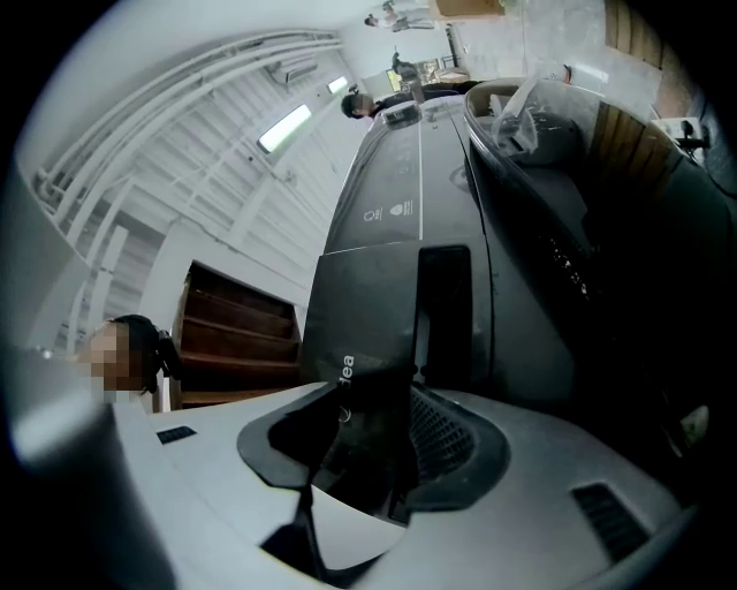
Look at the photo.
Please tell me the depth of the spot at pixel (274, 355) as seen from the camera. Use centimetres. 158.0 cm
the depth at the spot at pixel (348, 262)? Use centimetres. 12.4 cm
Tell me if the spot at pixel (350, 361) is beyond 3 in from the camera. Yep
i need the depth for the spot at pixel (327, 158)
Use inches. 106.7 in
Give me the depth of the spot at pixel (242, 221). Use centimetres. 139.3 cm
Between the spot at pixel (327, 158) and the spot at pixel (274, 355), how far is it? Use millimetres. 3358 mm
